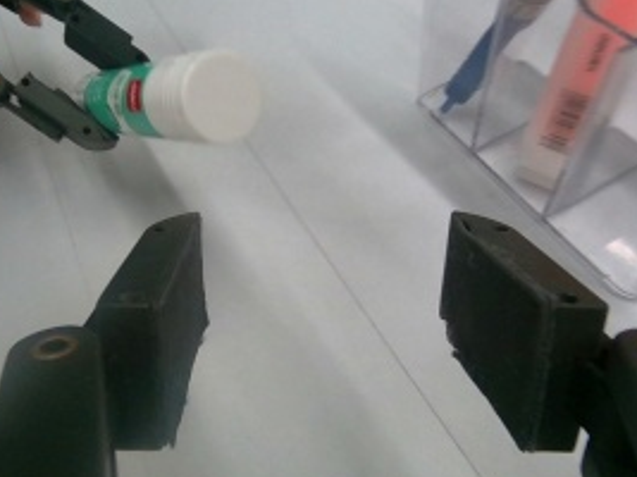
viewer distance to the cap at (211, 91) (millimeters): 141
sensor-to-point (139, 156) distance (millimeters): 250
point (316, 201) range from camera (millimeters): 224
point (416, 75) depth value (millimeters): 259
